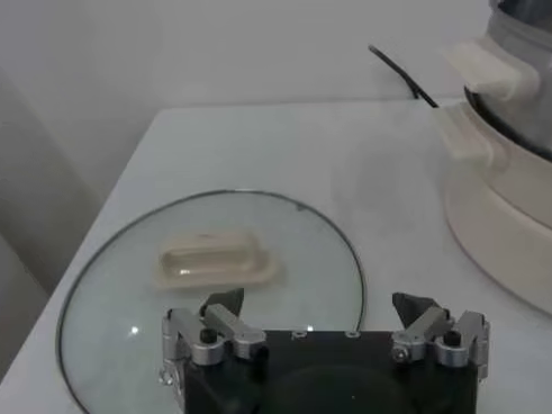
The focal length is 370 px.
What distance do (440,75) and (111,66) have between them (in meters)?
0.543

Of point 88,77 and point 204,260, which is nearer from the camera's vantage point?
point 204,260

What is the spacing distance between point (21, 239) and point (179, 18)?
615 millimetres

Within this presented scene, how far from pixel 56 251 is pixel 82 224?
11.9 centimetres

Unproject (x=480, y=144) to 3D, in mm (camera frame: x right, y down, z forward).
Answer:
(169, -51, 294)

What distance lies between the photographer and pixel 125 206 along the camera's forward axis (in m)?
0.466

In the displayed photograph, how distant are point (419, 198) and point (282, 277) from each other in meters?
0.206

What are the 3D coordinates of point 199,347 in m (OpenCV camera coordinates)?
(-0.030, 0.055, 0.146)

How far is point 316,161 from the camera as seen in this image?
515mm

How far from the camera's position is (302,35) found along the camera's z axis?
1.880ft

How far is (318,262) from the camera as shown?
37.7 cm

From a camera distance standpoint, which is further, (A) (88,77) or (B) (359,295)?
(A) (88,77)

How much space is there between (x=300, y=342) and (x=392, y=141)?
450 mm

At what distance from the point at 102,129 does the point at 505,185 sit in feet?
2.089

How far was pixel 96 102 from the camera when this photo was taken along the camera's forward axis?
25.30 inches

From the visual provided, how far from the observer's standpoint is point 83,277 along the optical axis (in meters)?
0.382

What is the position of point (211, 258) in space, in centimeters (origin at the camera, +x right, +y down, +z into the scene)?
(-5.7, 4.6, 33.6)

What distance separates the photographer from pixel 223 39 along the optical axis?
1.899ft

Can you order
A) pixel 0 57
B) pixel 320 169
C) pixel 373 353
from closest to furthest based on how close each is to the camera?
pixel 373 353 → pixel 320 169 → pixel 0 57

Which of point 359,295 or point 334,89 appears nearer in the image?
point 359,295

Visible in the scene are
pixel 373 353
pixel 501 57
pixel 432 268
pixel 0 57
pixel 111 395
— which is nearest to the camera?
pixel 373 353

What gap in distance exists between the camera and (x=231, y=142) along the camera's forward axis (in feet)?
1.836

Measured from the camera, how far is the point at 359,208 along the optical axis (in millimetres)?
440
